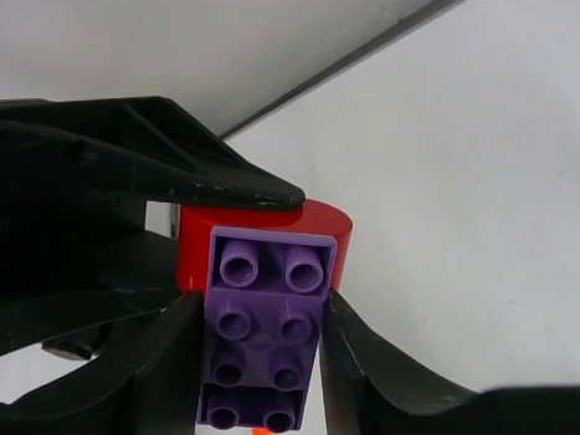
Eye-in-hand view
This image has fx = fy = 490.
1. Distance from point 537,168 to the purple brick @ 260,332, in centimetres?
It comes to 36.3 centimeters.
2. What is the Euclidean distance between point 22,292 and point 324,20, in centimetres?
It's about 57.4 centimeters.
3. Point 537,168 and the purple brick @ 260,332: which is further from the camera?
Farther: point 537,168
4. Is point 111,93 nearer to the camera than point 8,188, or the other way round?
Closer: point 8,188
